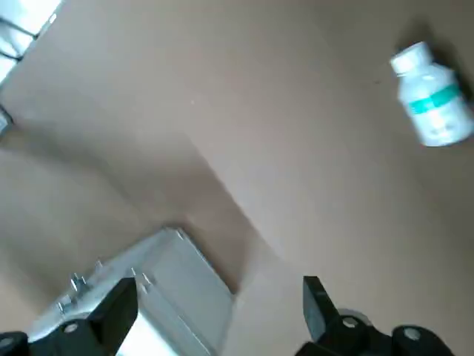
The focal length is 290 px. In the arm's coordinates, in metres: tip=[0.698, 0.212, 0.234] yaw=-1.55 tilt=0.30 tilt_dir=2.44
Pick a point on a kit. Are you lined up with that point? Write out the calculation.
Kit: at (148, 297)
Spot straight below the gripper: (268, 162)
Gap right in the image ≈ -0.111 m
Gap up in the image ≈ -0.119 m
Image right, in the arm's axes = (cos(yaw), sin(yaw)) = (cos(-1.55), sin(-1.55)) = (0.021, -1.000)
Image up, in the arm's axes = (-sin(yaw), cos(yaw)) = (1.000, 0.021)
Move = gap right × image right + gap up × image up = -0.111 × (0.021, -1.000) + (-0.119) × (1.000, 0.021) = (-0.121, 0.109) m
Target = tip + move = (0.698, 0.212) + (-0.121, 0.109) = (0.577, 0.321) m
Length of the move = √((-0.121)² + 0.109²) = 0.163 m
Lined up (within 0.02 m)? 0.163 ≥ 0.02, so no
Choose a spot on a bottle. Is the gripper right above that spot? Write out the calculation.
Bottle: at (433, 104)
Spot straight below the gripper: (268, 162)
Gap right in the image ≈ 0.163 m
Gap up in the image ≈ 0.078 m
Image right, in the arm's axes = (cos(yaw), sin(yaw)) = (cos(-1.55), sin(-1.55)) = (0.021, -1.000)
Image up, in the arm's axes = (-sin(yaw), cos(yaw)) = (1.000, 0.021)
Move = gap right × image right + gap up × image up = 0.163 × (0.021, -1.000) + 0.078 × (1.000, 0.021) = (0.081, -0.161) m
Target = tip + move = (0.698, 0.212) + (0.081, -0.161) = (0.779, 0.051) m
Length of the move = √(0.081² + (-0.161)²) = 0.180 m
Lined up (within 0.02 m)? 0.180 ≥ 0.02, so no
